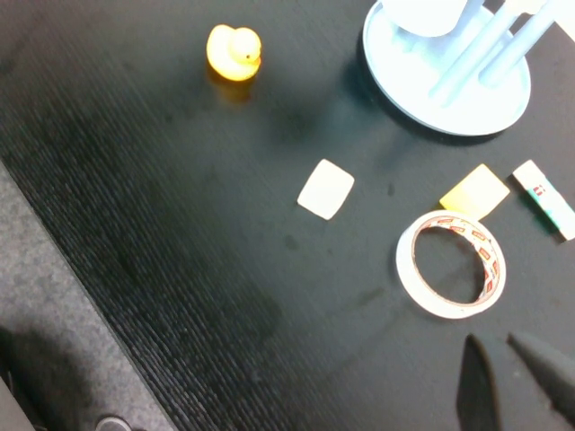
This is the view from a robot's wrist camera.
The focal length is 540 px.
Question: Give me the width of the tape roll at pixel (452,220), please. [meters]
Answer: About 0.092 meters

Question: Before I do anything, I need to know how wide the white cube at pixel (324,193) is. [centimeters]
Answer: About 3.5 centimeters

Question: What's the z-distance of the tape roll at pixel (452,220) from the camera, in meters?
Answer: About 0.489 meters

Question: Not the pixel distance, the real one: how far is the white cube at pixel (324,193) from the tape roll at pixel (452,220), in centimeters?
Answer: About 12.2 centimeters

